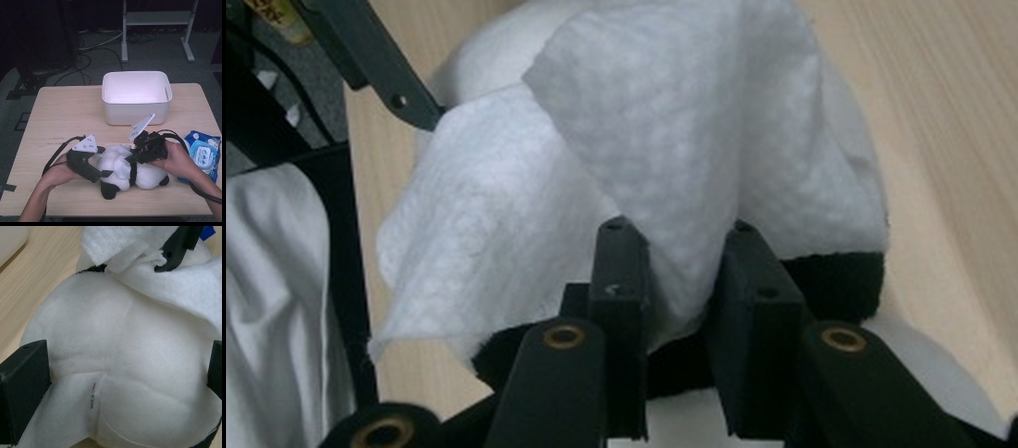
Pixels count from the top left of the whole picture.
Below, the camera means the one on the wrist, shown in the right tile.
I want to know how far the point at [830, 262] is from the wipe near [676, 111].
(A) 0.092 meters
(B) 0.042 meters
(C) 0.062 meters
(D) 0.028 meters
(C) 0.062 meters

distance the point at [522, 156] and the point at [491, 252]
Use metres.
0.019 meters

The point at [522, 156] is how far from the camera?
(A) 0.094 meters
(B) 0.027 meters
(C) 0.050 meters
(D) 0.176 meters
(A) 0.094 meters

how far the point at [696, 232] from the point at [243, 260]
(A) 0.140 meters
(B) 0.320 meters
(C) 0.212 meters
(B) 0.320 meters

